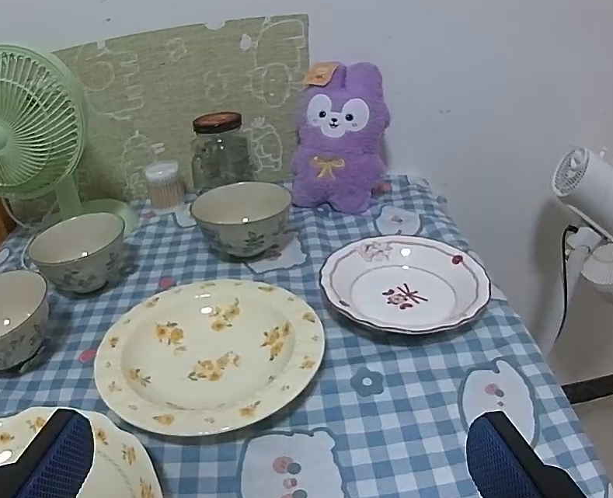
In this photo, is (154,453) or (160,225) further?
(160,225)

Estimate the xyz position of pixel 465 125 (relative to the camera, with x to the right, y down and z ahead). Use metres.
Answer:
(0.273, -0.213, 0.771)

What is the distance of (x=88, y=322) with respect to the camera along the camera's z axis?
49.5 centimetres

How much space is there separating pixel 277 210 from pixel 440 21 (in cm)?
41.2

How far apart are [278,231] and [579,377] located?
1.056 m

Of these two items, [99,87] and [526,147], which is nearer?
[99,87]

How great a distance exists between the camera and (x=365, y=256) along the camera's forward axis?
1.782 ft

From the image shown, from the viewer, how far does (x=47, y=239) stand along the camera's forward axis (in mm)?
546

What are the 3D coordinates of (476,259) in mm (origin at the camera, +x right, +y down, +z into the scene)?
(199, 10, 535)

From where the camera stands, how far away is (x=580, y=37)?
0.698 meters

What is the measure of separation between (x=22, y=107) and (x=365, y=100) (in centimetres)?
45.7

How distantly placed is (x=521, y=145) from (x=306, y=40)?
0.424m

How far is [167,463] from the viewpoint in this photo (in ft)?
1.092

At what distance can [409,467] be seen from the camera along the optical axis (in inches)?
12.72

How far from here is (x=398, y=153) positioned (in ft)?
2.589

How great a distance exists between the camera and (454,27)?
2.255 feet

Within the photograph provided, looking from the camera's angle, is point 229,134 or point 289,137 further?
point 289,137
